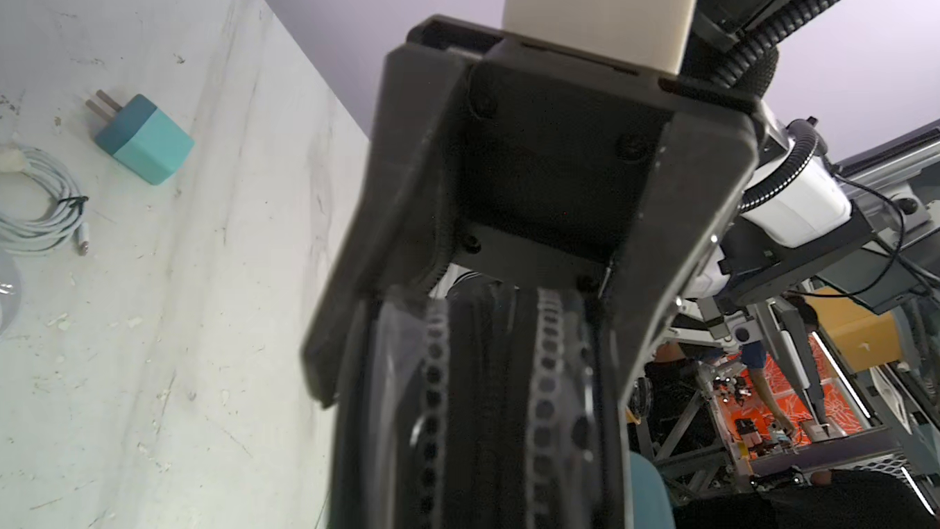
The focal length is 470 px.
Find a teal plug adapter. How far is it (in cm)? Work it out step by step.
Position in the image: (143, 139)
Opposite edges: (114, 157), (155, 106)
Apparent span = √((155 - 114)² + (157 - 106)²) = 65 px
Real span ≈ 4.3 cm
Depth = focal length × real span / apparent span = 470 × 4.3 / 65 = 31.1 cm
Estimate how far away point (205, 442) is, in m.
0.304
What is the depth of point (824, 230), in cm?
38.2
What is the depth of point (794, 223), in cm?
36.4
